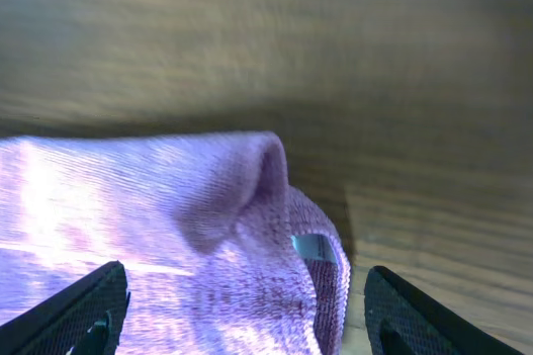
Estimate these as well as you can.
If only the right half of the picture were kept, would the part of the cloth @ (178, 204) be cropped out?
Yes.
Would the cloth @ (178, 204) appear on the right or left if this photo were shown mirrored?
Right.
